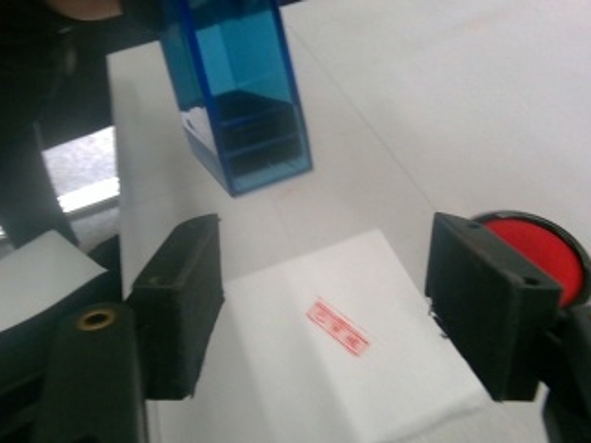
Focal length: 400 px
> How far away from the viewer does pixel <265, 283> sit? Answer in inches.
~9.2in
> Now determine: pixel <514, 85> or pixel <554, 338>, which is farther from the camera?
pixel <514, 85>
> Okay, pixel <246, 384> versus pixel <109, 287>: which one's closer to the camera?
pixel <246, 384>
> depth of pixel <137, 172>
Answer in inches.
~12.4in
